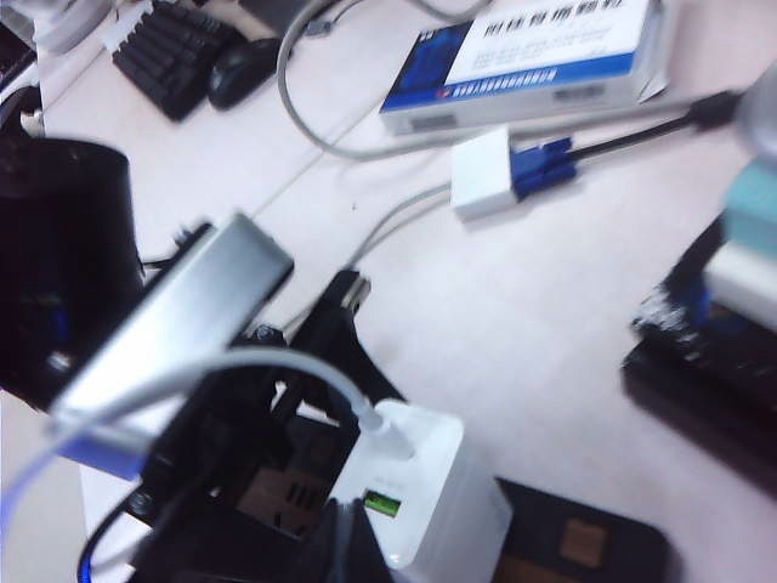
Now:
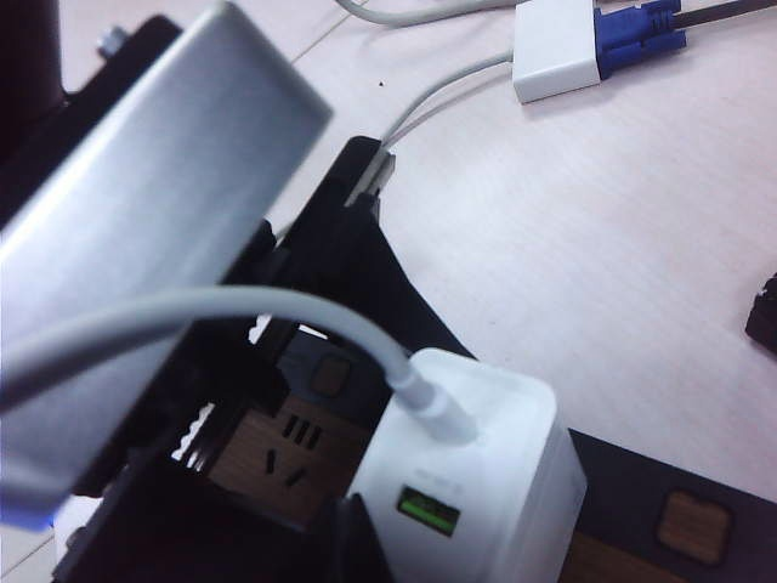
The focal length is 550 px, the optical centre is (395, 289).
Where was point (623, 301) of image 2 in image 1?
[540, 375]
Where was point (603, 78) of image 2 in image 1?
[519, 201]
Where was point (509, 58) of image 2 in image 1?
[449, 187]
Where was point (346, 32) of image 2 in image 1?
[324, 165]
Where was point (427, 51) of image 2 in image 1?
[389, 180]
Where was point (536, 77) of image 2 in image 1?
[468, 202]
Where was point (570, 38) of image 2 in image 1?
[492, 172]
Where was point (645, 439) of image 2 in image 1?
[559, 482]
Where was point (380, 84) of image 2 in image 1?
[353, 208]
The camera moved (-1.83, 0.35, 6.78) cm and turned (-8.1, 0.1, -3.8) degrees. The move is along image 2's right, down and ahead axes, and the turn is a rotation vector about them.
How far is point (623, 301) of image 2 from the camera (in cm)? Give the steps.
In image 1: (540, 375)
Lens distortion: small
Corrected for the turn = (540, 375) rotated by (8.1, -0.1, 3.8) degrees = (534, 306)
Shift in x = 534 - 623 = -89 px
Pixels from centre = 534 - 395 = 139 px
Depth = (focal length · move right - pixels from centre · move ahead) / shift = (550 · (-1.83) - 139 · 6.78) / (-89) = (-1006.5 - 942.42) / (-89) = -1948.92 / (-89) = 21.9 cm
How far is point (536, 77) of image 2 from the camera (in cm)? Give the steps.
In image 1: (468, 202)
Lens distortion: small
Corrected for the turn = (468, 202) rotated by (8.1, -0.1, 3.8) degrees = (478, 125)
Shift in x = 478 - 536 = -58 px
Pixels from centre = 478 - 395 = 83 px
Depth = (focal length · move right - pixels from centre · move ahead) / shift = (550 · (-1.83) - 83 · 6.78) / (-58) = (-1006.5 - 562.74) / (-58) = -1569.24 / (-58) = 27.1 cm
